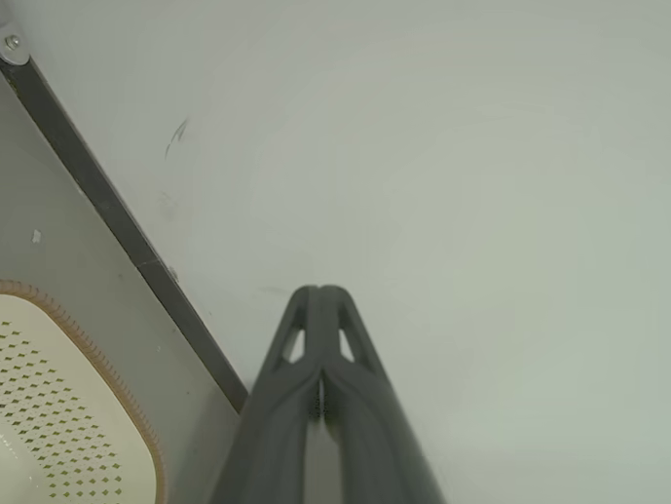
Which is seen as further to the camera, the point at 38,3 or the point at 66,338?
the point at 38,3

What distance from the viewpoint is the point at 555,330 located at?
0.657 metres

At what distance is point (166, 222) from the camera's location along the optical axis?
2.128 feet

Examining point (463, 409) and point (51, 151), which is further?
point (463, 409)

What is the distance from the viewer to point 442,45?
0.473 m

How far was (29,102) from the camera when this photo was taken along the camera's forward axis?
1.837ft

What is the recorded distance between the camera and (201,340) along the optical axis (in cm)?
76.8

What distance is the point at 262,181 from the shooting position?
0.592 metres

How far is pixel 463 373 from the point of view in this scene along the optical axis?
0.728 m

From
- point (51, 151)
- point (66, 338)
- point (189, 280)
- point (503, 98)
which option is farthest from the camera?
point (189, 280)

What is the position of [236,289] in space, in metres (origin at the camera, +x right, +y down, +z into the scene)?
(-0.143, 0.055, 0.699)

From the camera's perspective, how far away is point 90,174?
2.014 ft

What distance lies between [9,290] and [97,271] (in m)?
0.269

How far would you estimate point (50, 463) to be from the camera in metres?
0.475

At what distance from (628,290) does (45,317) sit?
641 mm

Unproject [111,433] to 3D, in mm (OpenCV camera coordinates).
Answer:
(-212, 173, 456)

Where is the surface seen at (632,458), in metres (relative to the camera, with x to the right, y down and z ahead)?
(0.474, 0.330, 0.774)

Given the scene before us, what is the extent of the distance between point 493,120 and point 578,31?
0.112 metres

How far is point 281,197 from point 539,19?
1.109 feet

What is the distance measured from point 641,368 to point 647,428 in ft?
0.436

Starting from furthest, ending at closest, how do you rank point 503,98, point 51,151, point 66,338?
point 51,151
point 503,98
point 66,338

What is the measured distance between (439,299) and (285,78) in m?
0.349

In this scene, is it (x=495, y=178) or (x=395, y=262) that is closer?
(x=495, y=178)
